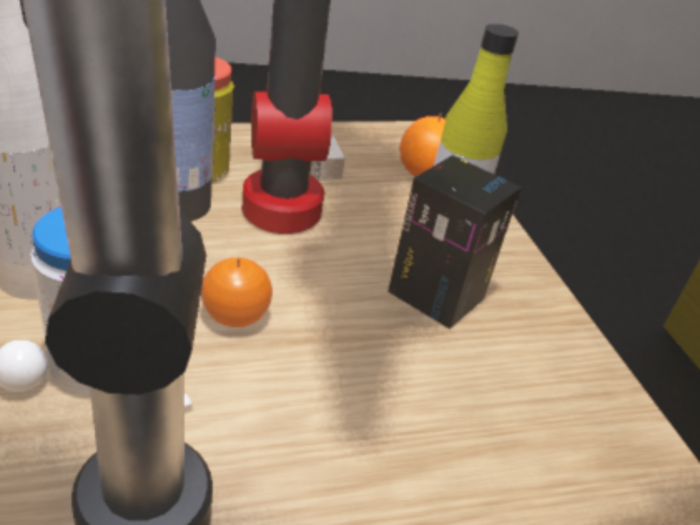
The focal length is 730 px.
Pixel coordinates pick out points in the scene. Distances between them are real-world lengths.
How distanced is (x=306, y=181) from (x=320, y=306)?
0.148 m

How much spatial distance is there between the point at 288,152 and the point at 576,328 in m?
0.325

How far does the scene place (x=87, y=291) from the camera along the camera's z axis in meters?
0.321

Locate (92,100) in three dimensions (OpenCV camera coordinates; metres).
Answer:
(-0.099, -0.062, 0.275)

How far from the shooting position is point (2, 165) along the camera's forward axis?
553 mm

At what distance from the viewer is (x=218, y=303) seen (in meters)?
0.613

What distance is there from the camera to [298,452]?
21.72 inches

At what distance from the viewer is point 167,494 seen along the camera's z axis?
446 mm

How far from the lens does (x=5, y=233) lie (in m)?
0.593

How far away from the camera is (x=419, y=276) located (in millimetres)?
682

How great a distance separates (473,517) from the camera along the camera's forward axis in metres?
0.531

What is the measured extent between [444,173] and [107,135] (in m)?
0.407

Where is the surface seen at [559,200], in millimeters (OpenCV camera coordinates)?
(728, -217, 2608)

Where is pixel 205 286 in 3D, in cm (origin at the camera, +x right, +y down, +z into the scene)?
(-12.4, 2.1, 62.2)

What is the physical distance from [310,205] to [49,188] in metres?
0.269

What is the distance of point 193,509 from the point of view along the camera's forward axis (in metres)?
0.462
